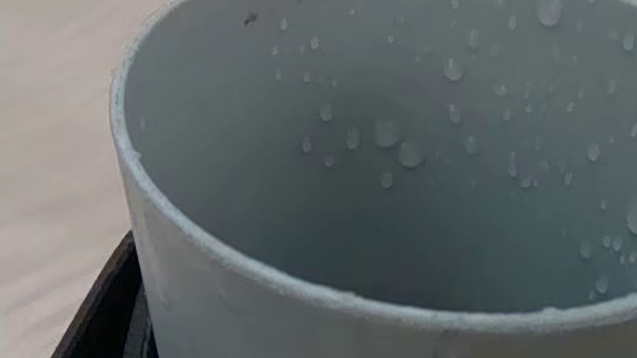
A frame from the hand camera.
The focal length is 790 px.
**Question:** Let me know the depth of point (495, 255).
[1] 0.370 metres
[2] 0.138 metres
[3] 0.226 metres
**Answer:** 2

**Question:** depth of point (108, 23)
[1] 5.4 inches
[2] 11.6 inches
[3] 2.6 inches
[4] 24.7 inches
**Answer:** 4

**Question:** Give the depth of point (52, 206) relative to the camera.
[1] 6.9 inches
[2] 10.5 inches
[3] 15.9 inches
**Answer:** 3

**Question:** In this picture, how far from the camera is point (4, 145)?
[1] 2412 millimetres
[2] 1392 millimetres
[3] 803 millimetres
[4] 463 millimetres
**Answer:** 4

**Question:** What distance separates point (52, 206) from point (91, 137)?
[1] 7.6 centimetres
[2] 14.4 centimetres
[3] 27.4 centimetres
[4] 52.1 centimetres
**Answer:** 1

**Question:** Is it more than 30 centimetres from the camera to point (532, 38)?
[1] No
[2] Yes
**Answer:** 1

